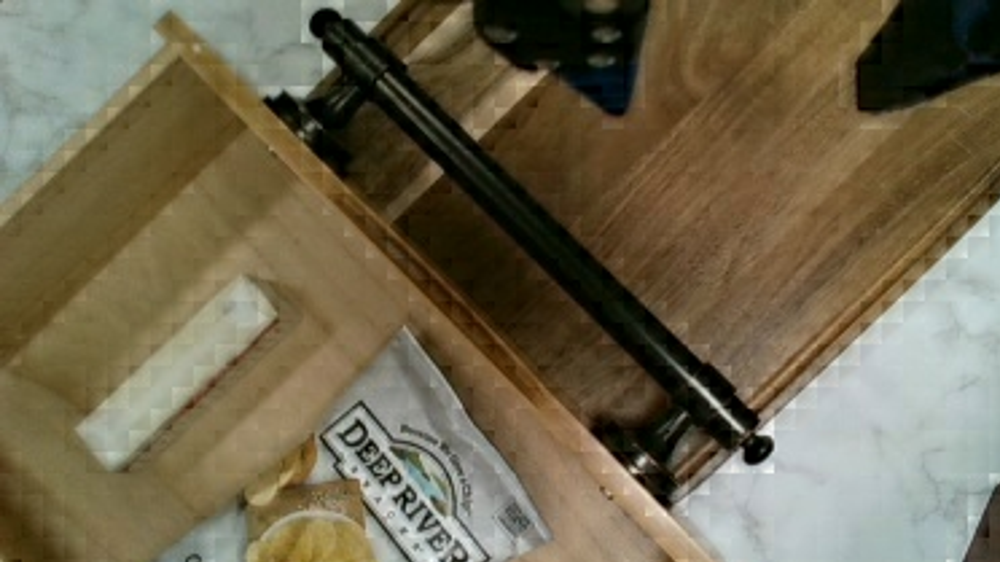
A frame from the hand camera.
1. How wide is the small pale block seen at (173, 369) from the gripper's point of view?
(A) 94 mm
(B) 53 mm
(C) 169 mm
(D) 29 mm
(D) 29 mm
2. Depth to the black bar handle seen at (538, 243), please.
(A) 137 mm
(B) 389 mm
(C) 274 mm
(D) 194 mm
(B) 389 mm
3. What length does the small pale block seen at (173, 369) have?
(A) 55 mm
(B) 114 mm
(B) 114 mm
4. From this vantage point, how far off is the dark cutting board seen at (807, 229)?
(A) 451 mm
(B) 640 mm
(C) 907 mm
(A) 451 mm
